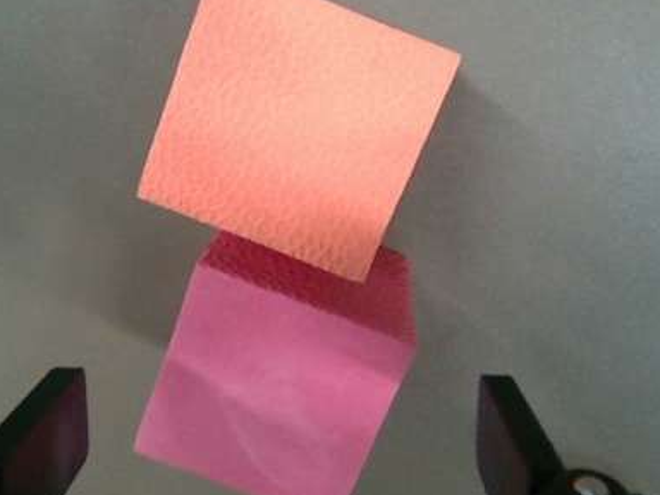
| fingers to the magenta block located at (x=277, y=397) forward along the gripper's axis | 8 millimetres. |
